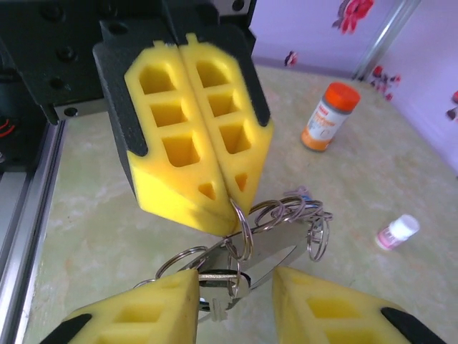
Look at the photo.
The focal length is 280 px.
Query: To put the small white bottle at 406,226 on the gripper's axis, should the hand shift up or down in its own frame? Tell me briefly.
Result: Move the gripper down.
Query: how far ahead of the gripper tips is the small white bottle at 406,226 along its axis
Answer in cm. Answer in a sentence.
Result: The small white bottle at 406,226 lies ahead of the gripper tips, along the gripper axis, by 22.1cm.
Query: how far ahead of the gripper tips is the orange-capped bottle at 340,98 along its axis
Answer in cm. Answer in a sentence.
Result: The orange-capped bottle at 340,98 lies ahead of the gripper tips, along the gripper axis, by 34.9cm.
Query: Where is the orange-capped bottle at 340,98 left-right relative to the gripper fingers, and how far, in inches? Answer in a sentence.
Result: The horizontal offset in the image from the tool tip to the orange-capped bottle at 340,98 is 6.3in to the right.
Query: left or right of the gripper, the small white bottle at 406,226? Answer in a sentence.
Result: To reach the small white bottle at 406,226, the hand has to go right.
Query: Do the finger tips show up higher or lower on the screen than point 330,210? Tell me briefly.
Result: In the picture, the finger tips appear lower than point 330,210.
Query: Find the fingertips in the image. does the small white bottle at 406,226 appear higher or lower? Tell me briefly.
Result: The small white bottle at 406,226 is higher in the image.
